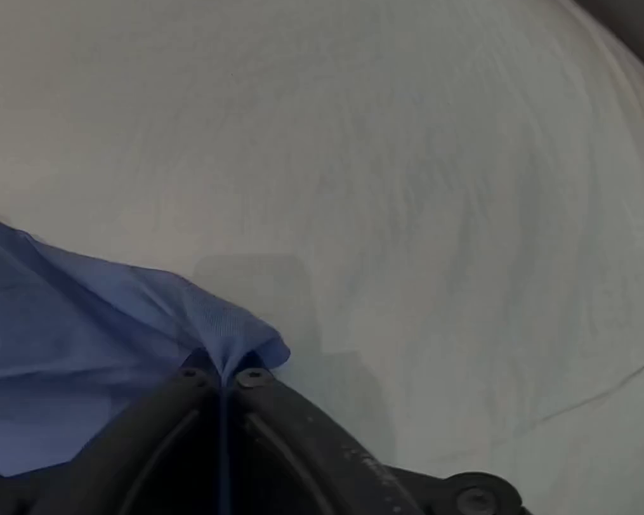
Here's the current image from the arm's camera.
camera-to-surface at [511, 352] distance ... 15.3 cm.
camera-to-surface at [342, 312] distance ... 14.4 cm.
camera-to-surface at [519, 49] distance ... 30.3 cm.
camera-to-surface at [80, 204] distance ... 13.5 cm.
